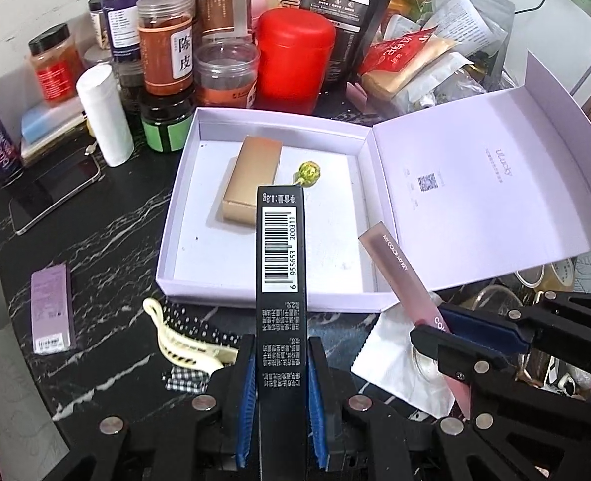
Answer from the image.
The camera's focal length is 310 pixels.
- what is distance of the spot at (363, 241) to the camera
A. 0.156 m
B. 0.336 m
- A
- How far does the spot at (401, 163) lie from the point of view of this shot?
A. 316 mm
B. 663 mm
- A
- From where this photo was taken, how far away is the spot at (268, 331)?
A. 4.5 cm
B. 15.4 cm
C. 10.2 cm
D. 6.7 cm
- C
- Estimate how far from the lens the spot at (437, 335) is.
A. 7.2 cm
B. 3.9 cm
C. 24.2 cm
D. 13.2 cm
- D
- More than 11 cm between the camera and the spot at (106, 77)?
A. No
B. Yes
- B
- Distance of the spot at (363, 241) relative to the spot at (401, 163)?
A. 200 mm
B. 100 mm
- A
